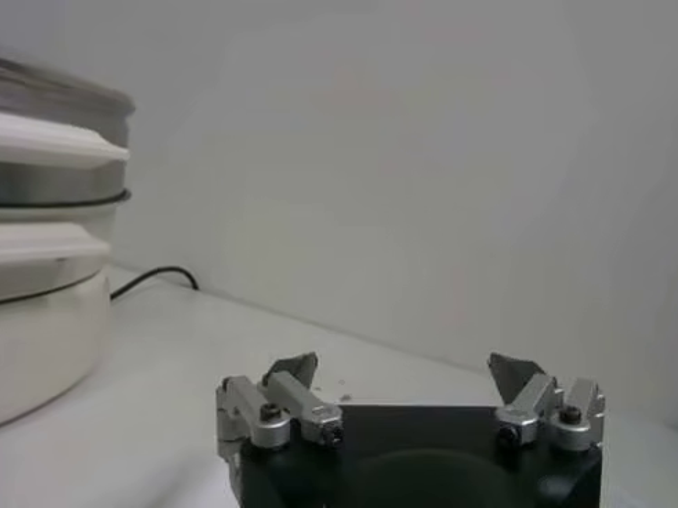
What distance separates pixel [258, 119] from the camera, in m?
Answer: 0.594 m
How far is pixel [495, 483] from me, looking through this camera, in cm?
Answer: 12.2 cm
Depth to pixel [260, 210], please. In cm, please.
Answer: 61.1 cm
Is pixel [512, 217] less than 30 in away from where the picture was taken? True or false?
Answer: true
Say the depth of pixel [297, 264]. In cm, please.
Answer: 60.2 cm
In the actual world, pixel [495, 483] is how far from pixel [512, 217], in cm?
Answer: 41.5 cm
